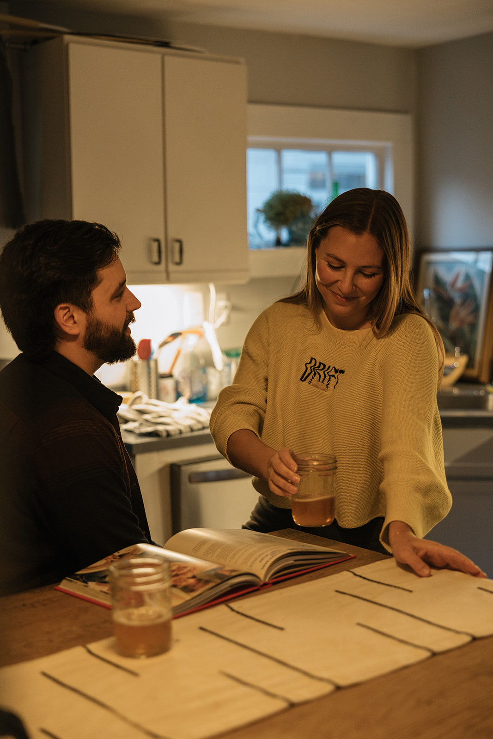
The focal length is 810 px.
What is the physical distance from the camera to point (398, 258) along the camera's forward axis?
1.68 m

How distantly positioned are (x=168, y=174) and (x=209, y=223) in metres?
0.26

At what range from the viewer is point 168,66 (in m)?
3.05

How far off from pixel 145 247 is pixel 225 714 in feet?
7.80

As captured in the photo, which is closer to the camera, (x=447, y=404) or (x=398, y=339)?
(x=398, y=339)

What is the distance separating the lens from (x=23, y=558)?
1.39m

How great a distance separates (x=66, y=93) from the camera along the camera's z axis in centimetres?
283

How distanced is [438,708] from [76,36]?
8.54 feet

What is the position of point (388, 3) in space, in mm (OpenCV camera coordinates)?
(563, -1456, 3203)

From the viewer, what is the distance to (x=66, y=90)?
283 cm

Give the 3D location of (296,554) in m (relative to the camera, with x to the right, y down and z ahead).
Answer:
(0.08, 0.31, 1.33)

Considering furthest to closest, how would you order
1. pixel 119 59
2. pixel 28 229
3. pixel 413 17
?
1. pixel 413 17
2. pixel 119 59
3. pixel 28 229

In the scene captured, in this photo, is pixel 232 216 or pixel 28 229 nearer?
pixel 28 229

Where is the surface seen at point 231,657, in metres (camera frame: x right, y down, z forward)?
(-0.02, 0.35, 0.99)

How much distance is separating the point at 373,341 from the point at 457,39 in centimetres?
273

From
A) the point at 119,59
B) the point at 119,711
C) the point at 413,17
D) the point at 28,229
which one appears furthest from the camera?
the point at 413,17

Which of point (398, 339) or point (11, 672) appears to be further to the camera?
point (398, 339)

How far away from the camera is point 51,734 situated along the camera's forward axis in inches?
32.7

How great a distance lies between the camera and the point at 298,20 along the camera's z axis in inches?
136

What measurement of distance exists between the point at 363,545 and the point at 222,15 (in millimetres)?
2489

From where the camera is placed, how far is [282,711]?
2.87 ft

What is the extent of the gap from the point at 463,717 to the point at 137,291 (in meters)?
2.76

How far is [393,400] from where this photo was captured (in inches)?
61.7
